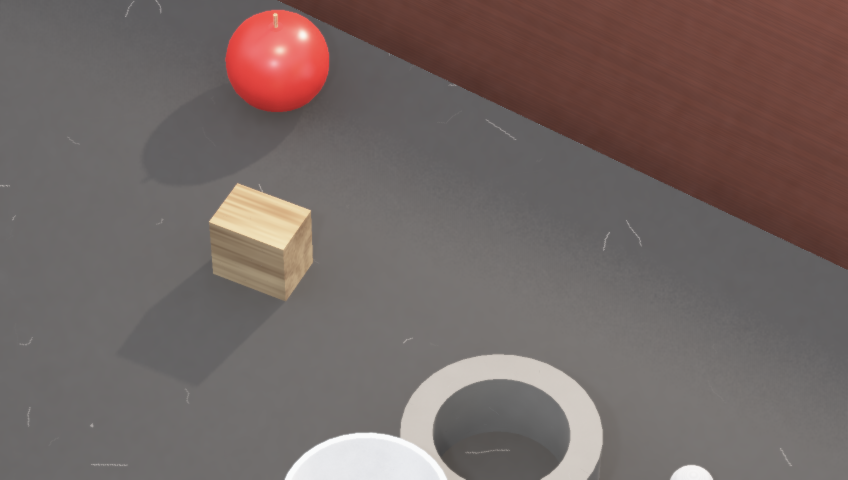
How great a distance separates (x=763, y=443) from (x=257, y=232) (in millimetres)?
318

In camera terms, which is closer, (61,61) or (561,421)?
(561,421)

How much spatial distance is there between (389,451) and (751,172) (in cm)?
81.9

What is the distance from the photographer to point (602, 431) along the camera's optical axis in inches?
57.50

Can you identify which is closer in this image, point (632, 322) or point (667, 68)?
point (632, 322)

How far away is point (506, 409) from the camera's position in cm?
150.5

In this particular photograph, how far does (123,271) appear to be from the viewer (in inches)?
62.99

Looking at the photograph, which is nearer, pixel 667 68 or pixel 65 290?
pixel 65 290

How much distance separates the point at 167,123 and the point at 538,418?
340 mm

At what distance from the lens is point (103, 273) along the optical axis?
62.95 inches

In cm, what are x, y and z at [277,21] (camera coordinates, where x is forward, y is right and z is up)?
(165.2, -9.1, 13.6)

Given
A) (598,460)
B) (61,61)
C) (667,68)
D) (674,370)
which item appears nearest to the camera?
(598,460)

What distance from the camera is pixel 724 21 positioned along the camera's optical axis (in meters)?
2.06

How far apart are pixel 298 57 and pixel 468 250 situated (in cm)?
16.3

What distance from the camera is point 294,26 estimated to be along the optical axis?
65.29 inches

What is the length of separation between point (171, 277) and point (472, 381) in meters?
0.22

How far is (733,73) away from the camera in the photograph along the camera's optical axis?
208.9cm

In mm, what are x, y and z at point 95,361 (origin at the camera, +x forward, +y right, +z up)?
(1553, -192, -71)

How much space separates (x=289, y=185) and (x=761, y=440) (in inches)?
13.37

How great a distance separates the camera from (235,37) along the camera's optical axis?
1.67 m

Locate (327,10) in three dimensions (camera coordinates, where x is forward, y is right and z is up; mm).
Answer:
(2337, -85, 202)

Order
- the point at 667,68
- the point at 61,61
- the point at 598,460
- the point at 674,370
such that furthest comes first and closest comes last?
the point at 667,68
the point at 61,61
the point at 674,370
the point at 598,460

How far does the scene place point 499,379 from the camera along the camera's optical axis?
148.5 centimetres
